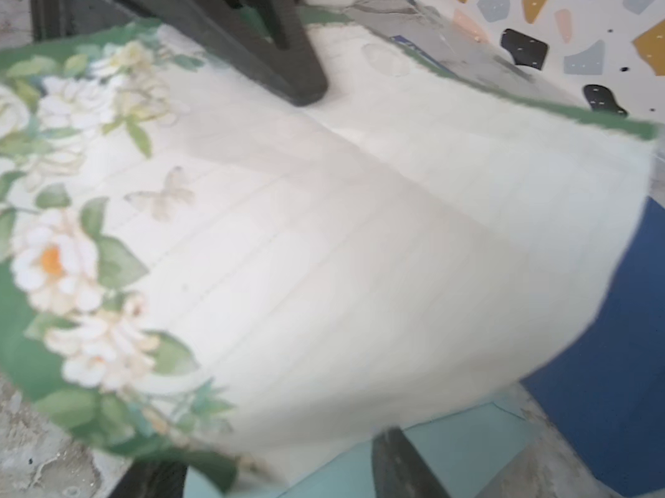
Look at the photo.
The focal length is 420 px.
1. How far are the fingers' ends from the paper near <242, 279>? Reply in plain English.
Straight-line range from the fingertips to the paper near <242, 279>: 1.7 in.
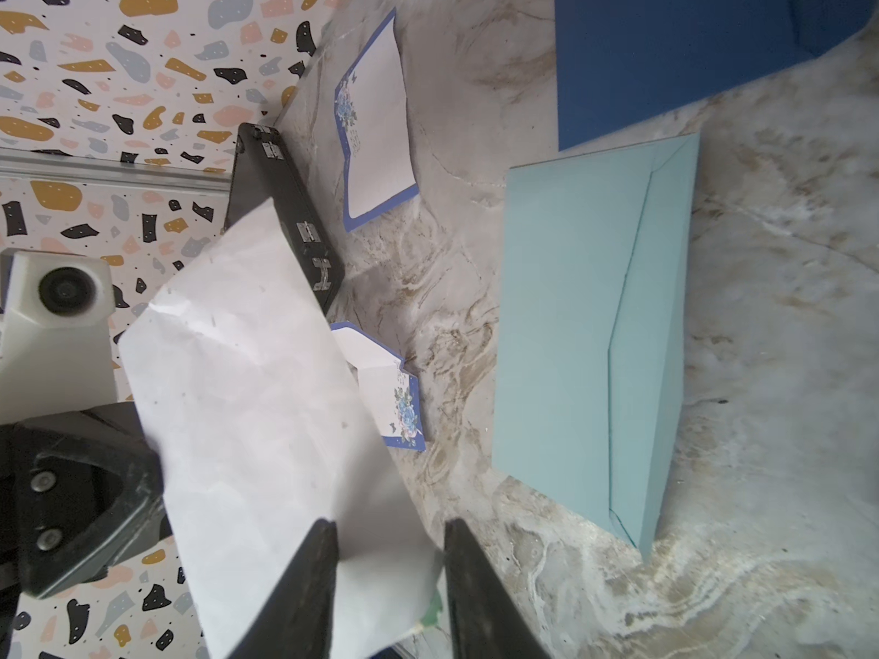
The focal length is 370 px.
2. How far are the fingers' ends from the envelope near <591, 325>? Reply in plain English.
Straight-line range from the fingertips to the envelope near <591, 325>: 7.7 in.
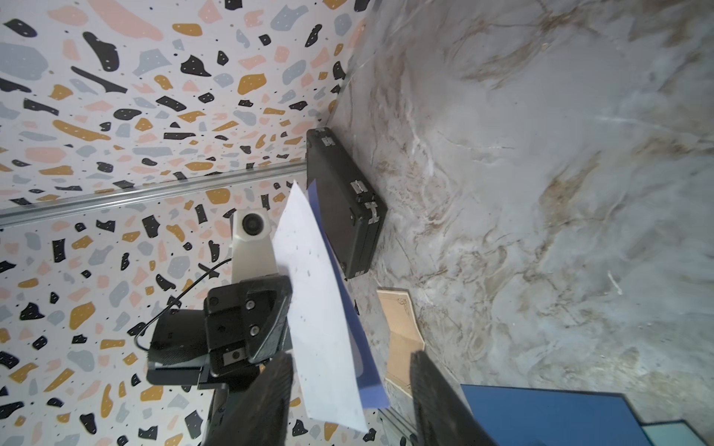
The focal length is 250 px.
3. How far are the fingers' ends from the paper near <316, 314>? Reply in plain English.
Straight-line range from the fingertips to the paper near <316, 314>: 2.4 in.
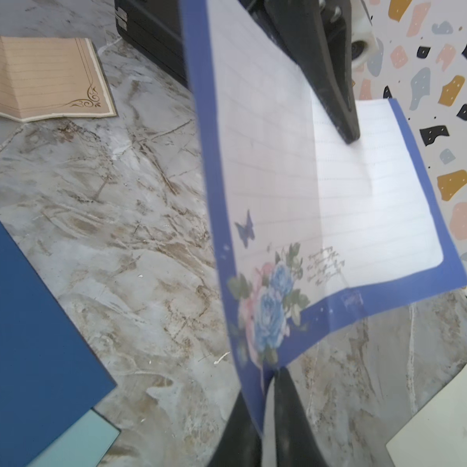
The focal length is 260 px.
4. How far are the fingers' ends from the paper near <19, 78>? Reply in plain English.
Straight-line range from the fingertips to the paper near <19, 78>: 16.4 in.
